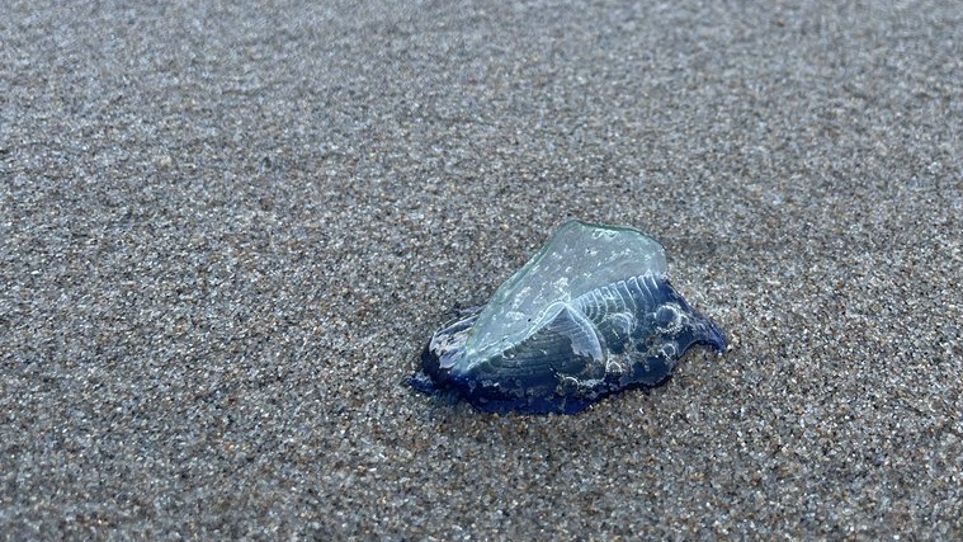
Input: How wide is the gelatinous float, for grasping purposes?
Output: Probably around 2.8 centimeters.
Input: The translucent sail @ x=561, y=283 from the gelatinous float @ x=570, y=328, distance?
Output: Approximately 1.1 centimeters.
